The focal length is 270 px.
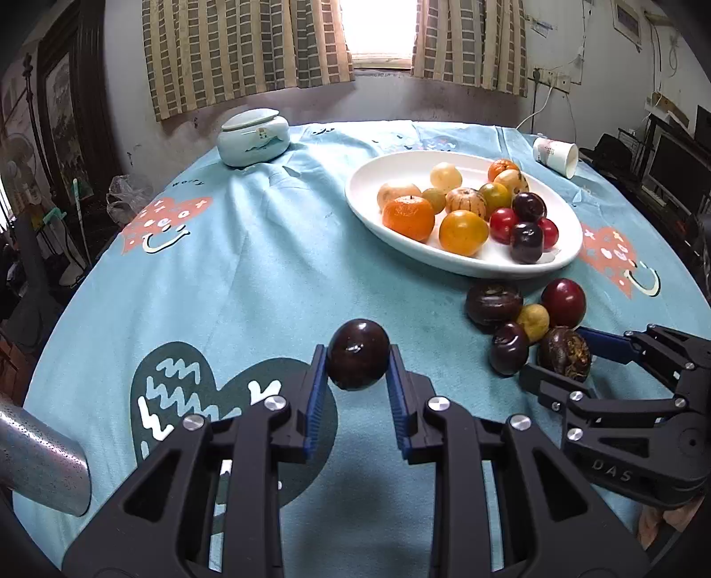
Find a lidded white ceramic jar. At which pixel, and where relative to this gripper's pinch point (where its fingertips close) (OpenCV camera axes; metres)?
[253, 138], offset (-0.167, -0.271, 0.255)

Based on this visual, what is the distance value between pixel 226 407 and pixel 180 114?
1.325 m

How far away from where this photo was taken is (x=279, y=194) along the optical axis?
32.1cm

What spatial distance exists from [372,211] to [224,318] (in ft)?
0.555

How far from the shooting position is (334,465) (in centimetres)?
11.8

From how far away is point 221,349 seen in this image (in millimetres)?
170

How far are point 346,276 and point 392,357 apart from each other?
11.5 cm

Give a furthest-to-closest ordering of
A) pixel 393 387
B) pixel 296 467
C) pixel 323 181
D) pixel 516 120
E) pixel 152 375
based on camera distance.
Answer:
pixel 516 120, pixel 323 181, pixel 152 375, pixel 296 467, pixel 393 387

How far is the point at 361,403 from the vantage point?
14.5cm

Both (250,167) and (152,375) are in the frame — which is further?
(250,167)

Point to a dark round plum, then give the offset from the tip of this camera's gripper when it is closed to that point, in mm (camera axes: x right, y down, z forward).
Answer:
(358, 355), offset (2, -7, -29)

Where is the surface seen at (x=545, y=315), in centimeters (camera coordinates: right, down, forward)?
(13.0, 2.3, 15.2)

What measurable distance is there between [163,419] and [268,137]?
1.398ft

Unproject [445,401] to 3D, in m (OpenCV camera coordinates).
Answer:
(0.029, 0.039, 0.079)

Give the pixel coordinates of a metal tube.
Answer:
(40, 463)

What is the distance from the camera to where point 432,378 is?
15.4cm

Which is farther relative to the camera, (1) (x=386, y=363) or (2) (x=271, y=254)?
(2) (x=271, y=254)

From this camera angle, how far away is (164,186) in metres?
1.099

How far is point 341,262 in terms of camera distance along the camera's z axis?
22.7 cm

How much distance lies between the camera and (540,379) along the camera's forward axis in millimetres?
123
